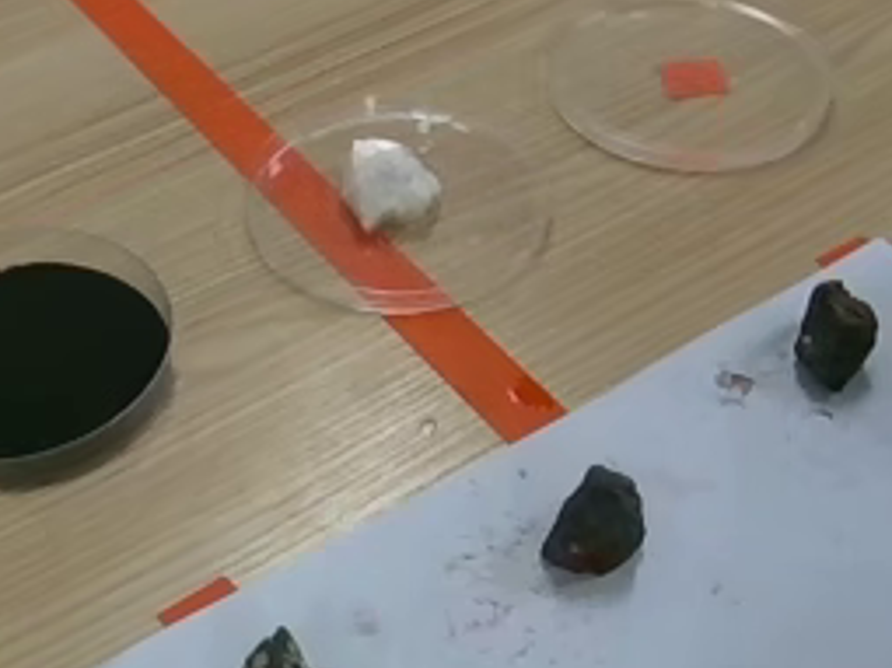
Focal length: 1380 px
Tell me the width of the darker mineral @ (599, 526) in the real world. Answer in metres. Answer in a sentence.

To fit around the darker mineral @ (599, 526), the fingers should spread 0.02 m.

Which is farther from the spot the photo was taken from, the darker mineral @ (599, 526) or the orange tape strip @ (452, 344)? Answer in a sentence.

Of the darker mineral @ (599, 526) and the orange tape strip @ (452, 344), the one with the larger depth is the orange tape strip.

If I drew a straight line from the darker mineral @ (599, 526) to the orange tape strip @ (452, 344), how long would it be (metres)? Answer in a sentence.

Taking depth into account, the darker mineral @ (599, 526) and the orange tape strip @ (452, 344) are 0.08 m apart.

